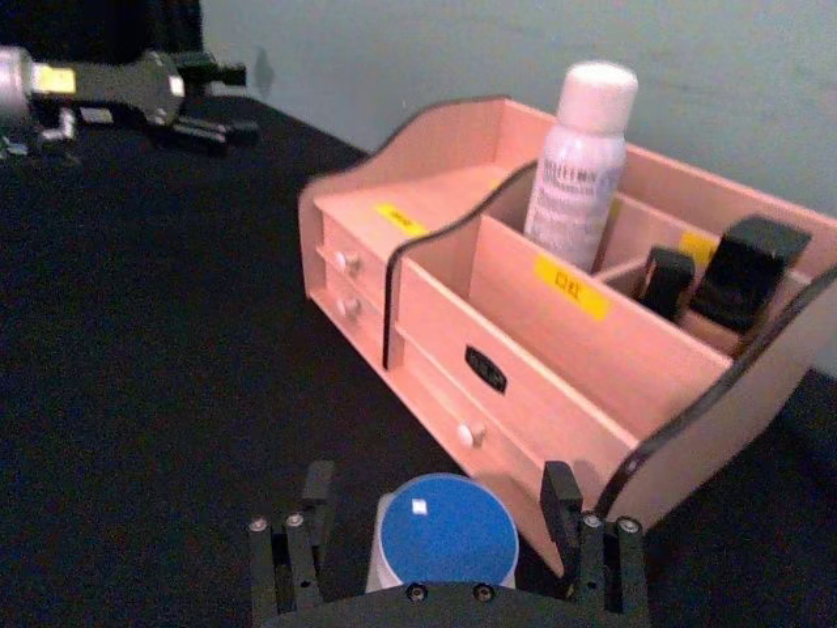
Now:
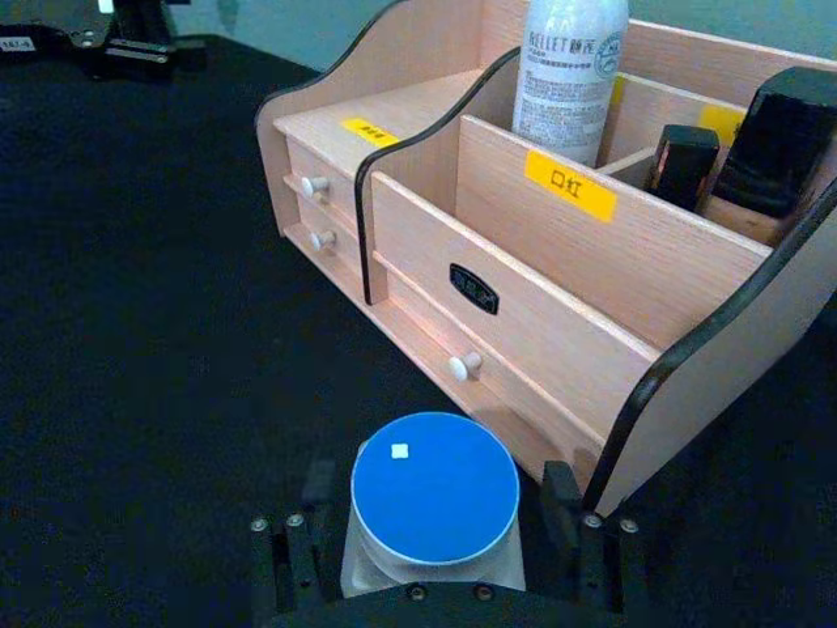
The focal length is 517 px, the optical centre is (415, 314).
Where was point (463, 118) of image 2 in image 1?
[483, 218]
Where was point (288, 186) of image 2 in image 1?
[319, 255]
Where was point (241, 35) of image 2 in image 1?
[273, 100]
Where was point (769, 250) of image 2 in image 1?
[732, 360]
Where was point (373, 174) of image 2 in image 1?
[403, 260]
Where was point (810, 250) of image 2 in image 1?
[763, 364]
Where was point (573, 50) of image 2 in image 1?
[580, 179]
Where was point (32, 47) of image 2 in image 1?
[110, 119]
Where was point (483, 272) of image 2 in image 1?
[495, 357]
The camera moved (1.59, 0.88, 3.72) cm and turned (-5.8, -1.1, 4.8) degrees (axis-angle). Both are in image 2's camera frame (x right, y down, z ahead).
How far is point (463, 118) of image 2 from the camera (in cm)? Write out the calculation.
In image 1: (483, 218)
Lens distortion: small
With the camera's turn undone = (483, 218) rotated by (5.8, 1.1, -4.8) degrees = (484, 156)
Parallax in y = 156 - 118 = 38 px
Pixels from centre = 156 - 314 = -158 px
Depth = (focal length * move down - pixels from centre * move ahead) / parallax = (517 * 0.88 - (-158) * 3.72) / 38 = (454.96 - (-587.76)) / 38 = 1042.72 / 38 = 27.4 cm
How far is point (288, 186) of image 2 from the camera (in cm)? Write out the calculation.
In image 1: (319, 255)
Lens distortion: small
With the camera's turn undone = (319, 255) rotated by (5.8, 1.1, -4.8) degrees = (321, 210)
Parallax in x = 321 - 288 = 33 px
Pixels from centre = 321 - 415 = -94 px
Depth = (focal length * move right - pixels from centre * move ahead) / parallax = (517 * 1.59 - (-94) * 3.72) / 33 = (822.03 - (-349.68)) / 33 = 1171.71 / 33 = 35.5 cm
